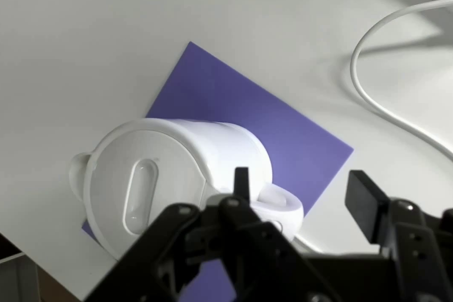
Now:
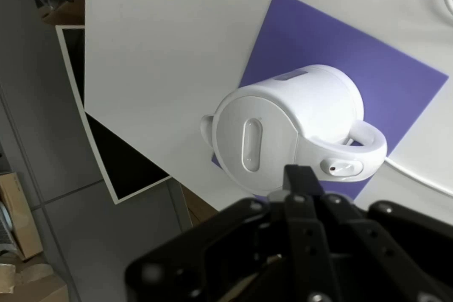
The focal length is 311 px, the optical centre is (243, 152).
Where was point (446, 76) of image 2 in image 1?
[351, 149]
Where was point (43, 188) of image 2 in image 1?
out of view
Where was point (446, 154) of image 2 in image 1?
[352, 229]
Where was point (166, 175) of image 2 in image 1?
[17, 251]
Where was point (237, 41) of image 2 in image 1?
[139, 88]
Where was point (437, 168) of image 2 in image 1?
[343, 245]
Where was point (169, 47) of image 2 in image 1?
[52, 82]
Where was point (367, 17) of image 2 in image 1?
[280, 82]
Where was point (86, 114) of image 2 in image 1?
out of view
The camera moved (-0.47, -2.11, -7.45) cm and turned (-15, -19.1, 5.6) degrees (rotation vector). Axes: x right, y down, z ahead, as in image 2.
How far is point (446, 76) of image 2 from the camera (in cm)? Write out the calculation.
Same point in image 1: (351, 149)
Lens distortion: small
Corrected for the turn = (351, 149) rotated by (15, 19.1, -5.6) degrees = (492, 36)
Parallax in x = 492 - 446 = 46 px
Pixels from centre = 492 - 243 = 249 px
Depth = (focal length * move right - pixels from centre * move ahead) / parallax = (311 * (-0.47) - 249 * (-7.45)) / 46 = (-146.17 - (-1855.05)) / 46 = 1708.88 / 46 = 37.1 cm
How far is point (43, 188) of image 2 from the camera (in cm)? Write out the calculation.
Same point in image 1: out of view, so can't triangulate
Depth ~ 125.3 cm
